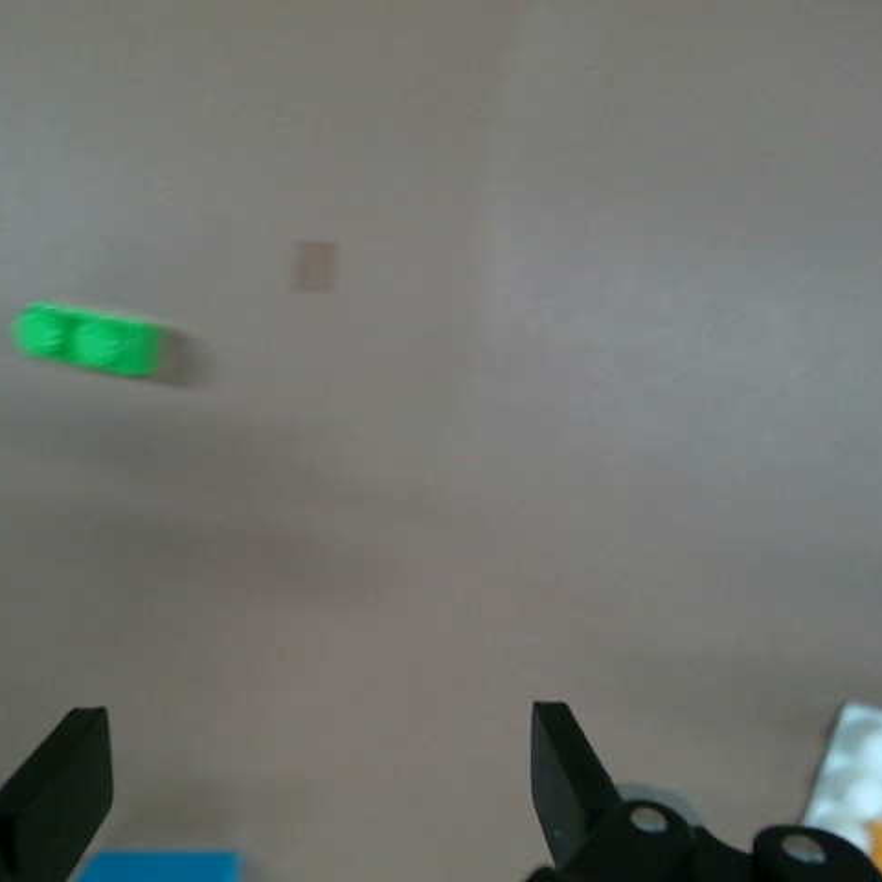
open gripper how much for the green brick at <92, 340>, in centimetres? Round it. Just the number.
3
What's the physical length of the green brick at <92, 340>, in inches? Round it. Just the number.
3
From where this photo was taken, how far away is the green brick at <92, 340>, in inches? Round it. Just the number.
15
